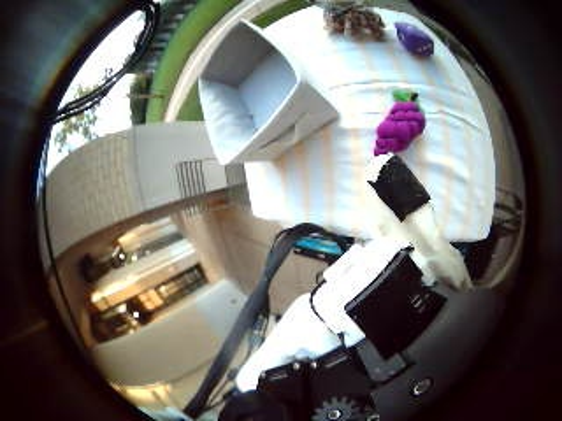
> Which one is closer to the lens, the grey container located at 255,92 or the spot at pixel 257,227, in this image?
grey container located at 255,92
> Camera-to-spot at pixel 311,244 range, in centimeters? Roughly is fine. Leave out the unit.
45
> Find the depth of the spot at pixel 359,130. In centimeters, please. Roughly is fine. Leave out the unit.
22
> Estimate the distance from the camera to the spot at pixel 176,269. In centimeters, please. Roughly is fine. Leave out the unit.
469
